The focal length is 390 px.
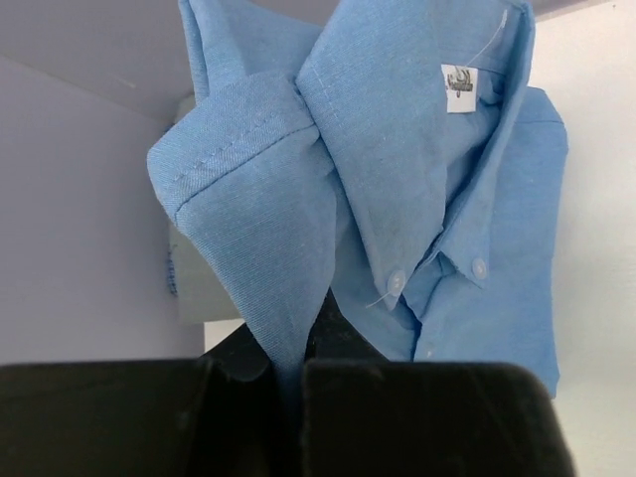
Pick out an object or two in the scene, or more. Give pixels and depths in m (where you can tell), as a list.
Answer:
- white neck label [459,87]
- shirt [397,178]: 0.114 m

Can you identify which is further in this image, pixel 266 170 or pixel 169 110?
pixel 169 110

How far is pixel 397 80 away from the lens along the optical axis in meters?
0.106

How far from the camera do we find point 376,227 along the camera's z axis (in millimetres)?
117

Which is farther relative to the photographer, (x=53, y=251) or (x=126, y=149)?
(x=126, y=149)

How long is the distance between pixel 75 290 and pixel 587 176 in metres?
0.448

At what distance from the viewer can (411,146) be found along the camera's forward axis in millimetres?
113

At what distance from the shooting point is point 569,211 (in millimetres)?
288

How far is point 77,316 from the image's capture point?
36.5cm

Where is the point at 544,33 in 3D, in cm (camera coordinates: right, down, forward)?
(17.6, -16.6, 30.3)

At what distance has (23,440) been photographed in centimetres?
3.0

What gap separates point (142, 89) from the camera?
405 mm

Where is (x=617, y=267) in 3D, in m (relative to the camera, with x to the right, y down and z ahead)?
(0.210, 0.017, 0.272)

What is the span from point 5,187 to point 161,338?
215 millimetres

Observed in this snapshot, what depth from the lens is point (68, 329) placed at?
14.06 inches

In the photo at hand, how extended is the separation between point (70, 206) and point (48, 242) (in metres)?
0.041

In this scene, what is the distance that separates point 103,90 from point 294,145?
0.404 m

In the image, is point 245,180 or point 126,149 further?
point 126,149
